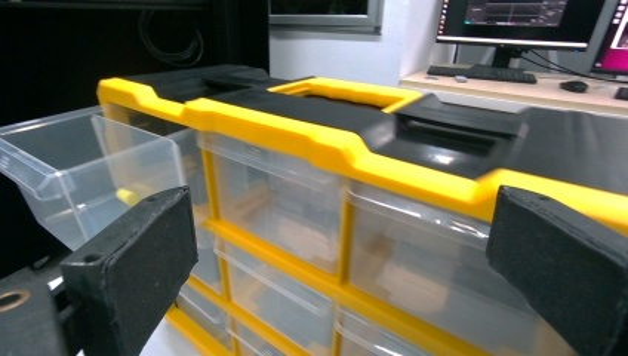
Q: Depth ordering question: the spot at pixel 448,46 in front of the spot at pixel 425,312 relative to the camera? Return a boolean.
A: false
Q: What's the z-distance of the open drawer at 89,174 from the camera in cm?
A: 18.0 centimetres
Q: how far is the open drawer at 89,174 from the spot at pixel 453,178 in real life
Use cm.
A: 19.1 centimetres
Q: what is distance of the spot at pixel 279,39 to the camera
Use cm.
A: 156.8 centimetres
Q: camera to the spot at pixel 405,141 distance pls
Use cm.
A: 18.3 centimetres
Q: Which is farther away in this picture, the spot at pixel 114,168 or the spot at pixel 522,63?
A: the spot at pixel 522,63
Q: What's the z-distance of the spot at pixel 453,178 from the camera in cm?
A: 13.8 centimetres
